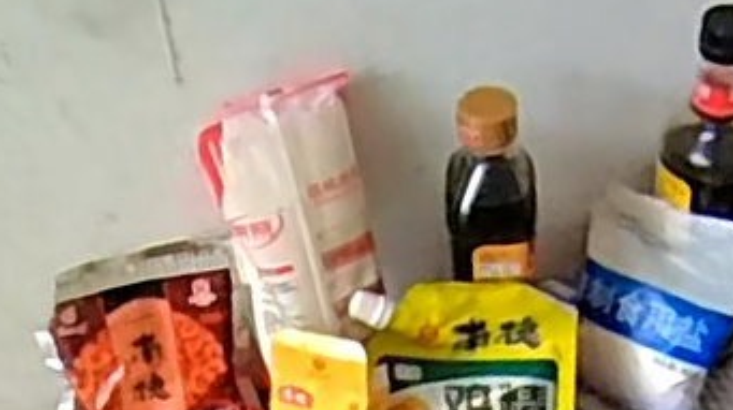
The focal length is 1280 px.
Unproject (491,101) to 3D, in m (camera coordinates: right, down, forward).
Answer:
(0.065, -0.054, 0.675)

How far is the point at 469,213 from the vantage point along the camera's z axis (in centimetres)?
68.4

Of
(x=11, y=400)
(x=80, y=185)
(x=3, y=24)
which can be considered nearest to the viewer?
(x=3, y=24)

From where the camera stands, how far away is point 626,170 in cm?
80.8

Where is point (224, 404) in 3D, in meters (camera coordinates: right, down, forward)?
(-0.089, 0.126, 0.807)

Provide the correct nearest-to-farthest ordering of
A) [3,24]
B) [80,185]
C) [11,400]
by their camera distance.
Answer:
[3,24], [80,185], [11,400]

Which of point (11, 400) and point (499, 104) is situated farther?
point (11, 400)

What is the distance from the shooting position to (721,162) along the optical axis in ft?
2.442

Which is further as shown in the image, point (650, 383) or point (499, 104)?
point (650, 383)

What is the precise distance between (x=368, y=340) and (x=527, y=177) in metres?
0.131

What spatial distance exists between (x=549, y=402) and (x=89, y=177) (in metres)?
0.291

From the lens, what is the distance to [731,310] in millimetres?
759

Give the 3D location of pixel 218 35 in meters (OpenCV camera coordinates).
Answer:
(-0.078, -0.089, 0.672)

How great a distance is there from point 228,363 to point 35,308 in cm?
12.3

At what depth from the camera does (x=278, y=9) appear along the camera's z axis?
2.213 feet

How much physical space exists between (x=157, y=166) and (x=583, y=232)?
0.275 meters

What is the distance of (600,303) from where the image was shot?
78.8 cm

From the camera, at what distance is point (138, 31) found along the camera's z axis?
0.661 metres

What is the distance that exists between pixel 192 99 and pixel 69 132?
6.9cm

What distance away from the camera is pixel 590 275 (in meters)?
0.800

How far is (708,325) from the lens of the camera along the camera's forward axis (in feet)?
2.520

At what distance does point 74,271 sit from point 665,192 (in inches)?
13.83

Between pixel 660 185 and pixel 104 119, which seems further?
pixel 660 185
